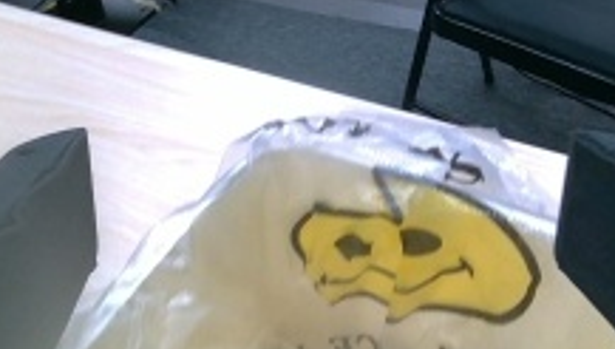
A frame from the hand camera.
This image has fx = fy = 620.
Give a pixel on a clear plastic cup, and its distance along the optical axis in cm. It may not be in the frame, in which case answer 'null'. null
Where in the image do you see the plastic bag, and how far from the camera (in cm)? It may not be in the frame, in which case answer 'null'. column 381, row 265, 25 centimeters
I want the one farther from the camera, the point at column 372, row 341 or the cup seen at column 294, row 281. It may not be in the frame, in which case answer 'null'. null
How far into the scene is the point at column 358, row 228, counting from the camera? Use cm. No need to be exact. 24 centimeters from the camera.
